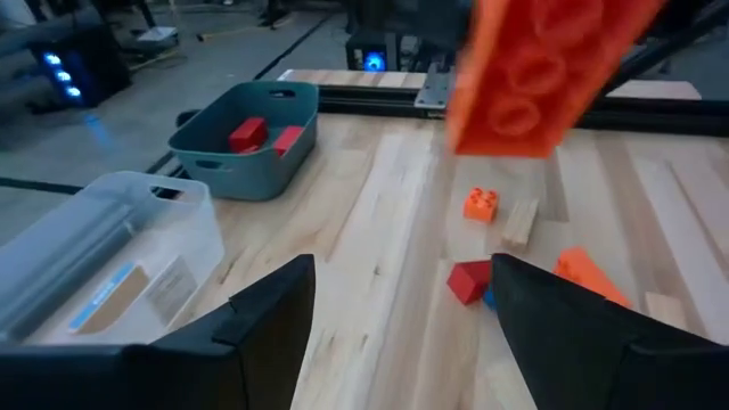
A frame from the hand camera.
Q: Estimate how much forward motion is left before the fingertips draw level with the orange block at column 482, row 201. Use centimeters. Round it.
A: 29 cm
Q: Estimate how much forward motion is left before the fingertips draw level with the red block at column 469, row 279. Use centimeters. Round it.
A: 19 cm
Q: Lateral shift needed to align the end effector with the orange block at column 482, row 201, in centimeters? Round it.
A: right by 12 cm
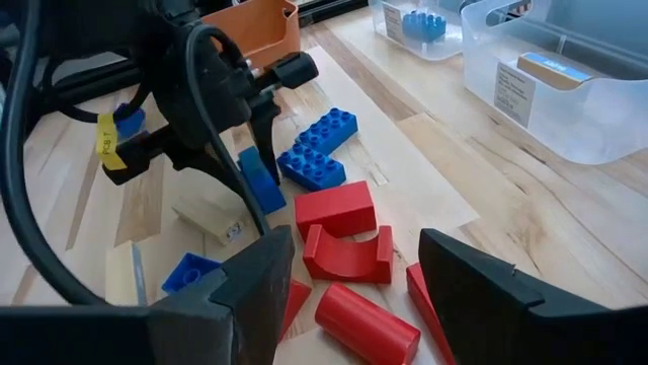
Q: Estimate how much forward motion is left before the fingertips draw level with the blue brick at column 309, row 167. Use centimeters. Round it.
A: 20 cm
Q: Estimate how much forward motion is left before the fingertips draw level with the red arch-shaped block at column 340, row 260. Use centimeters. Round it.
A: 11 cm
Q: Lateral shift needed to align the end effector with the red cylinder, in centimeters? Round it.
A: right by 1 cm
